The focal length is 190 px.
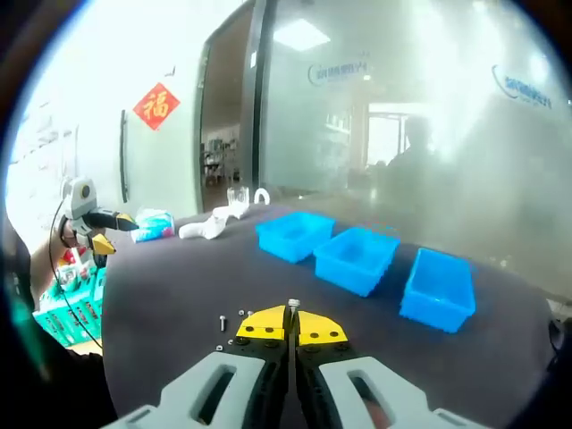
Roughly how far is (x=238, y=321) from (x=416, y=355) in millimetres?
244

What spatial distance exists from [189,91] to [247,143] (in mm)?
1099

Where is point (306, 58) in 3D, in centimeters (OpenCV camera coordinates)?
(3.7, -63.7, 54.1)

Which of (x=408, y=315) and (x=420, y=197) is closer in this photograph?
(x=408, y=315)

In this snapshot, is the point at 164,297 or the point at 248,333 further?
the point at 164,297

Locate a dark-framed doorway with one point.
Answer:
[223, 116]

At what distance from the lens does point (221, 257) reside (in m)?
0.380

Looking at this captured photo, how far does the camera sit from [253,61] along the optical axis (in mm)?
665

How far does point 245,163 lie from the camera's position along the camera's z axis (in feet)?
2.831

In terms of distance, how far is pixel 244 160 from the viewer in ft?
2.825

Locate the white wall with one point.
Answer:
(80, 116)

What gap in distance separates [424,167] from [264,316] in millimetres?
527

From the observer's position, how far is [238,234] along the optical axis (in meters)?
0.500

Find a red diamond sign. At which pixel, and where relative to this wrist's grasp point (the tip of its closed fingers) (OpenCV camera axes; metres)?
[156,105], offset (-1.179, -1.013, 0.906)

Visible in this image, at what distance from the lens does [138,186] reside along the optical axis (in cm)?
117.1

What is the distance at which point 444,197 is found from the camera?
396 millimetres

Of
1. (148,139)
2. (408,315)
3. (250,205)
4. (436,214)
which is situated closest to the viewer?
(408,315)

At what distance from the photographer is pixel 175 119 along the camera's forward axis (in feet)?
3.934

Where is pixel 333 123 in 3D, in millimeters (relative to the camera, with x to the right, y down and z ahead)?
(125, -324, 569)

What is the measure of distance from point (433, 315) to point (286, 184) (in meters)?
0.703
